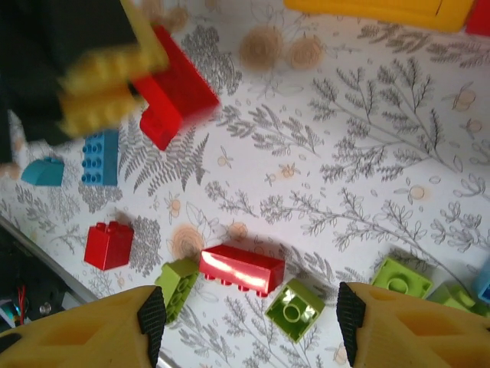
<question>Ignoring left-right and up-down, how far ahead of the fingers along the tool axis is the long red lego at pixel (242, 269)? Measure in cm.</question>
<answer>The long red lego at pixel (242, 269): 11.1 cm.</answer>
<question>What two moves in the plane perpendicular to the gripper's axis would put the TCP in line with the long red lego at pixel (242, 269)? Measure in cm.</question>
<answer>You'd move 0.4 cm left and 8.5 cm down.</answer>
